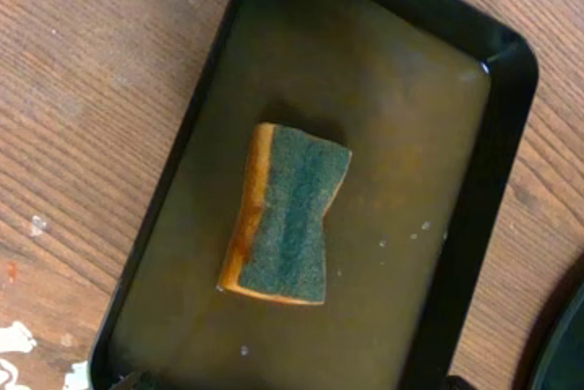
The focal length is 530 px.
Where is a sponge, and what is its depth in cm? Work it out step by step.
Pixel: (297, 164)
Opposite edges: (269, 300), (307, 135)
Apparent span = √((307 − 269)² + (300 − 135)²) = 169 px
Real span ≈ 9.0 cm
Depth = focal length × real span / apparent span = 530 × 9.0 / 169 = 28.2 cm
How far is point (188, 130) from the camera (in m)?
0.29
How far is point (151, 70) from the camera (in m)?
0.29
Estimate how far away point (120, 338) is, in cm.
27.9
